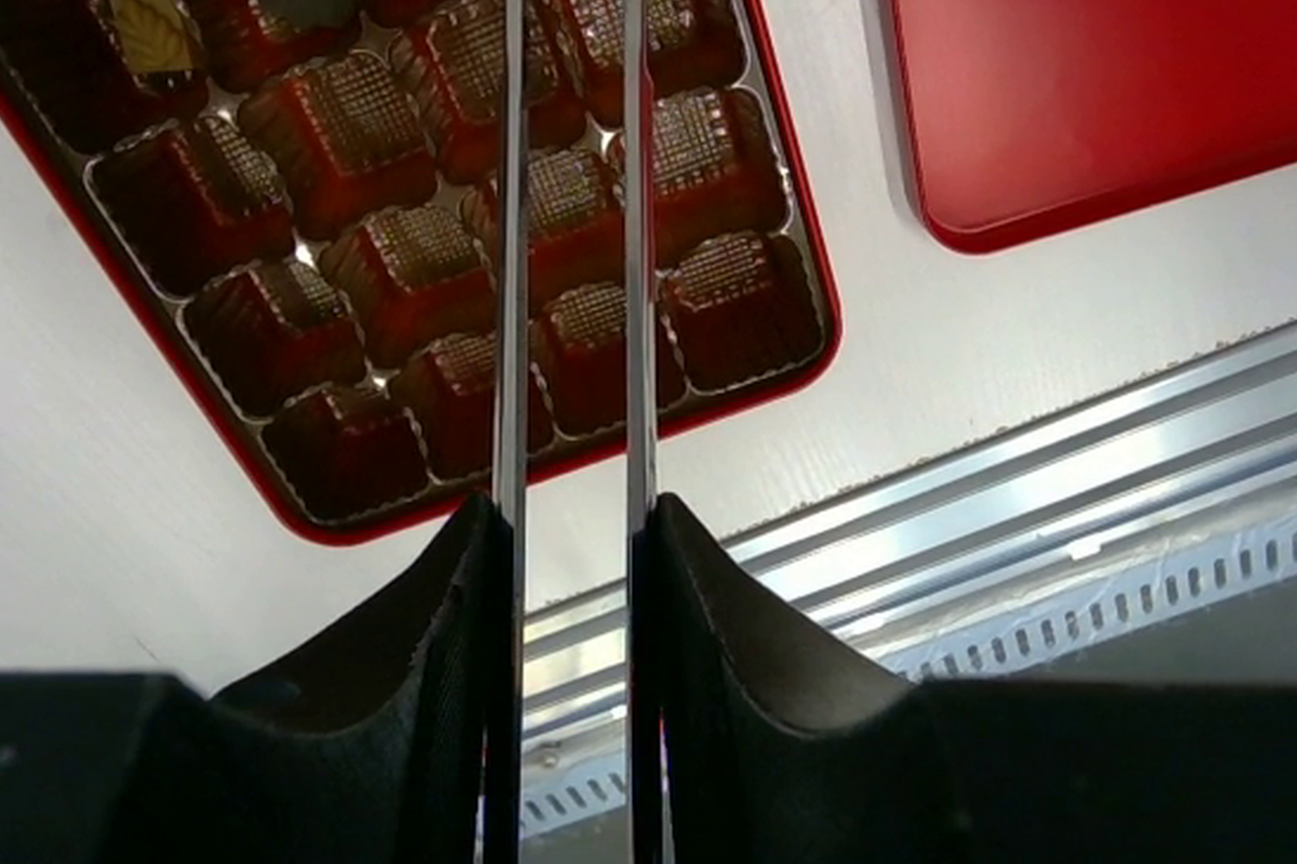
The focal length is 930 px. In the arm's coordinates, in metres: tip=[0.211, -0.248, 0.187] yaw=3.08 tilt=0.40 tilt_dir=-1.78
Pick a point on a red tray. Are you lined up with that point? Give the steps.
Red tray: pixel (1120, 1)
Spot straight below the gripper: (547, 236)
Offset right in the picture ≈ 0.175 m
Offset up in the picture ≈ 0.065 m
Picture right, in the arm's axes = (cos(yaw), sin(yaw)) = (cos(3.08), sin(3.08)) = (-0.998, 0.062)
Picture up, in the arm's axes = (-sin(yaw), cos(yaw)) = (-0.062, -0.998)
Move = offset right · picture right + offset up · picture up = 0.175 · (-0.998, 0.062) + 0.065 · (-0.062, -0.998) = (-0.179, -0.054) m
New position = tip + move = (0.211, -0.248) + (-0.179, -0.054) = (0.032, -0.302) m
Length of the move = √((-0.179)² + (-0.054)²) = 0.187 m
Lined up (within 0.02 m)? 0.187 ≥ 0.02, so no
